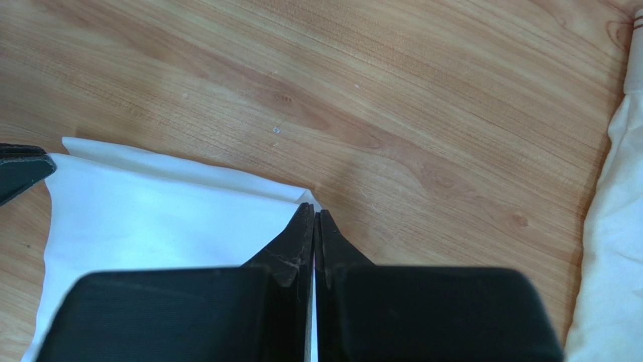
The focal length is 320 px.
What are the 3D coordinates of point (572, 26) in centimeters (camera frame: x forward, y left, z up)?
(14.9, -11.8, 7.1)

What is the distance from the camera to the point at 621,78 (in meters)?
0.15

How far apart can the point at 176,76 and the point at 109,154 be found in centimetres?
5.3

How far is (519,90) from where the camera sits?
6.08 inches

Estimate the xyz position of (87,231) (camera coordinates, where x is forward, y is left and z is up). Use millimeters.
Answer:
(173, 124, -28)

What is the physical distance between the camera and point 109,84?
15.8cm

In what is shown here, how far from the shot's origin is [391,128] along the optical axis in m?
0.16

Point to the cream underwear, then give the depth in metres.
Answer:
(616,249), 0.159 metres

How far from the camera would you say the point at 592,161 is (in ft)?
0.53

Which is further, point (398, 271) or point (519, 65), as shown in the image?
point (519, 65)

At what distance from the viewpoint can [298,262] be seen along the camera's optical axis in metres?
0.09

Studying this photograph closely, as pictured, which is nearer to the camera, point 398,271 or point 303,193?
point 398,271

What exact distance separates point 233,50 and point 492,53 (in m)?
0.12

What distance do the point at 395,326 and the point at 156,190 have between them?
0.533 ft

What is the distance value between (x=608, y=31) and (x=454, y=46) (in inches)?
2.78

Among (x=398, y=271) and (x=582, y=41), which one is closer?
(x=398, y=271)

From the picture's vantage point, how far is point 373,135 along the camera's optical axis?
0.16 metres

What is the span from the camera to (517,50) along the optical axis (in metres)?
0.15
